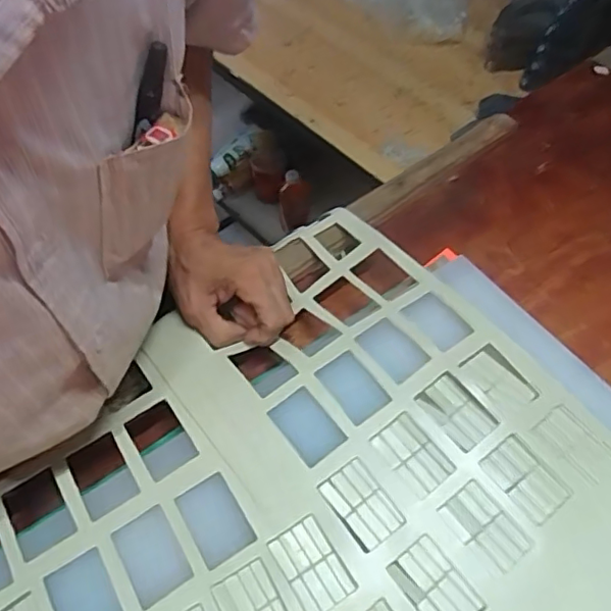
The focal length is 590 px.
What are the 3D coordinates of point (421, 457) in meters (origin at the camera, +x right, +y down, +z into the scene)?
(0.085, 0.110, 0.444)

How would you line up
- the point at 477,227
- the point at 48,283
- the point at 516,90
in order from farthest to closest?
the point at 516,90 → the point at 477,227 → the point at 48,283

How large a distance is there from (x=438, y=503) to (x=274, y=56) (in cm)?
98.3

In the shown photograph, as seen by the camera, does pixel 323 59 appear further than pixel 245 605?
Yes

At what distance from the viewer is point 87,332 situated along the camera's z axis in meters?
0.352

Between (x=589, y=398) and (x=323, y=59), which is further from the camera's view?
(x=323, y=59)

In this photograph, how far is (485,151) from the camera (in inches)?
26.65

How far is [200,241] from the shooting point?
52.0cm

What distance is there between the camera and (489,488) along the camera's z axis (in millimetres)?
428

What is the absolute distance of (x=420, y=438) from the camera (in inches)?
17.77

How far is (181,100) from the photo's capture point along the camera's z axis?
356 millimetres

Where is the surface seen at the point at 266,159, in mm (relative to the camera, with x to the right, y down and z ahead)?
(-100, -378, 1511)

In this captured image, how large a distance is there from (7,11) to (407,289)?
1.326 ft

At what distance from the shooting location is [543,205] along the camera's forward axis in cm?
63.8

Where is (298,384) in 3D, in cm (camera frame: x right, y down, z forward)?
(-0.6, 6.1, 47.4)

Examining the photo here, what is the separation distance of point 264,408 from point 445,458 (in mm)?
138

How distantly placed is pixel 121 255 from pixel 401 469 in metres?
0.247

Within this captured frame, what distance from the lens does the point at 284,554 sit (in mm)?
407

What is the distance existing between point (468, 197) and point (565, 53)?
0.537 metres

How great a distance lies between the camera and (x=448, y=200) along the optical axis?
0.659 meters

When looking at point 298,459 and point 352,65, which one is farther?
point 352,65

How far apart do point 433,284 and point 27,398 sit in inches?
13.08

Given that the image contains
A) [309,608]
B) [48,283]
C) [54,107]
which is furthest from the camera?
[309,608]
